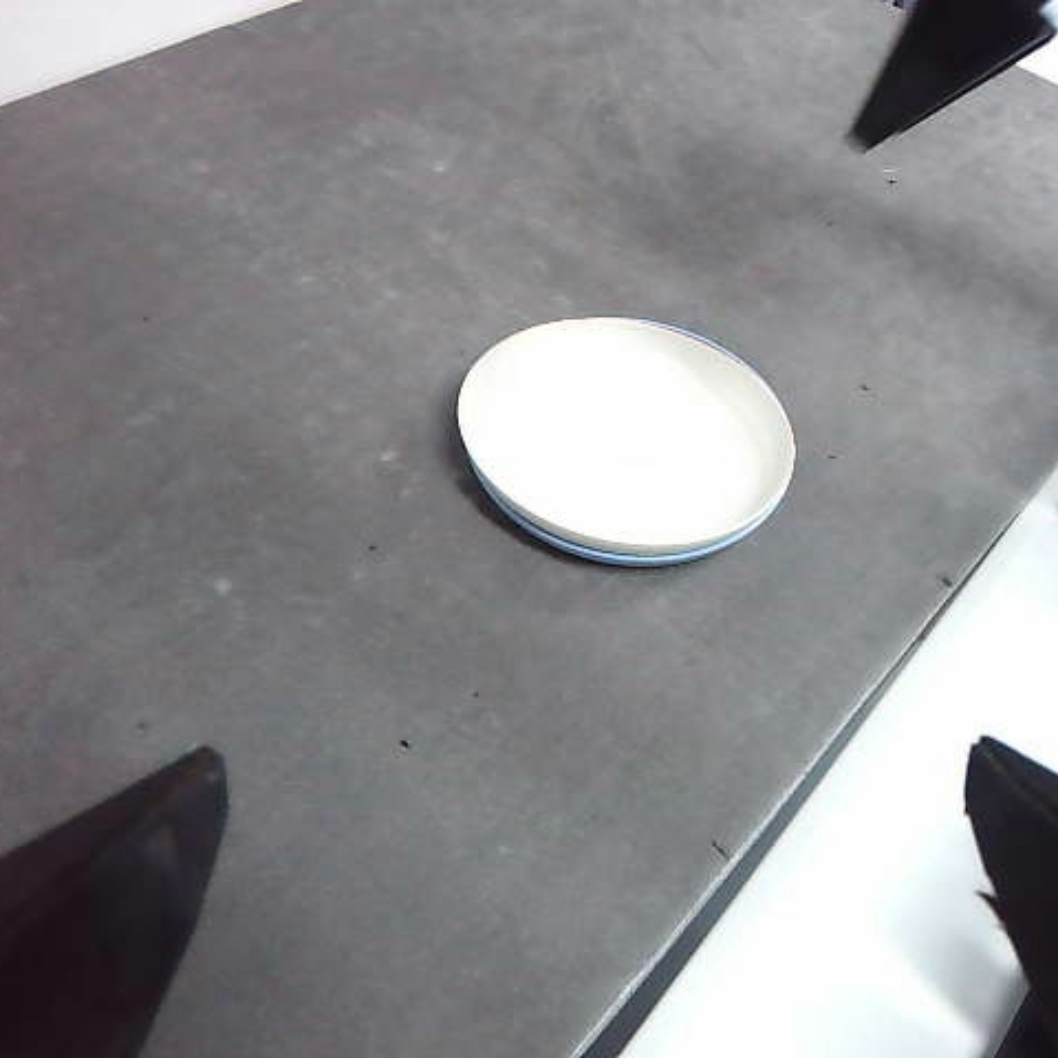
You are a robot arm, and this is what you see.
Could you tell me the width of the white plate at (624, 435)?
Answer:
about 7.8 inches
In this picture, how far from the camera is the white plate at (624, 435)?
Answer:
about 24.4 inches
